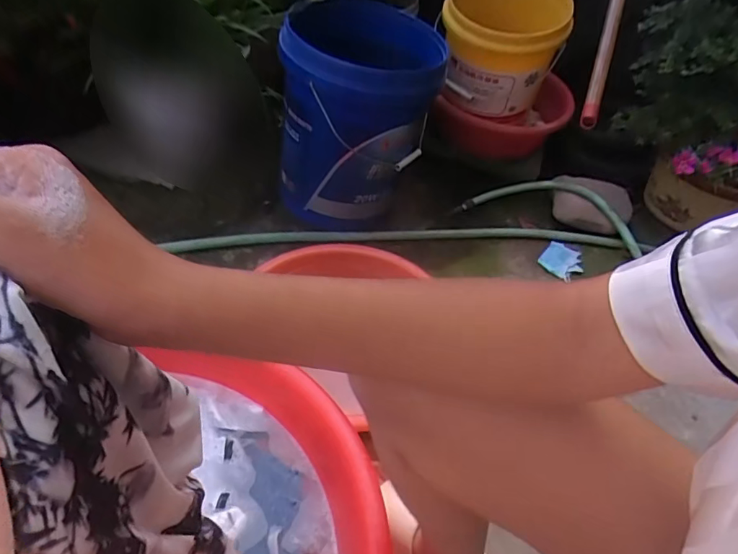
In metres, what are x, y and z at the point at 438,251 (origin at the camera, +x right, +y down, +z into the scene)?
(0.148, -0.054, 1.065)

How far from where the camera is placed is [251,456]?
2.042 ft

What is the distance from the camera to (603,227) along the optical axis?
3.716 feet

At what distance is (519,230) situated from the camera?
1.122m

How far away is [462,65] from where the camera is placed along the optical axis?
3.420 ft

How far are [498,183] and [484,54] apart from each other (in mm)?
316

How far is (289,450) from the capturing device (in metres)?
0.626

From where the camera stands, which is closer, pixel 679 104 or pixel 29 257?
pixel 29 257

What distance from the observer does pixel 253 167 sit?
1.086 metres

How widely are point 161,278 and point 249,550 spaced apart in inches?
17.85

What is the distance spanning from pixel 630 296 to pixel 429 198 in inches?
35.07

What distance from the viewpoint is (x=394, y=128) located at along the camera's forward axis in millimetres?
912

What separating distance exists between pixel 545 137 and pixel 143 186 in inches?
35.68

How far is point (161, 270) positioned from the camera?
0.211m

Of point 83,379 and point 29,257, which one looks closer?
point 29,257

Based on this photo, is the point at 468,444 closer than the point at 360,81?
Yes

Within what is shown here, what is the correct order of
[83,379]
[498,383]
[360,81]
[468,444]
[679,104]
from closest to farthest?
[83,379] → [498,383] → [468,444] → [360,81] → [679,104]

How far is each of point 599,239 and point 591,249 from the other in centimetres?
4.4

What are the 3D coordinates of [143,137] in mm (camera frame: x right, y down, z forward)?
(-485, -301, 1086)

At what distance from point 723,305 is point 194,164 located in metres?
1.065

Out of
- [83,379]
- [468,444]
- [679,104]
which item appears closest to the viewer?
[83,379]

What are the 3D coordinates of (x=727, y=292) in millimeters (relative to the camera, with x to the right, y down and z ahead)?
(156, 7, 220)

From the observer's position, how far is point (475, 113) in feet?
3.721
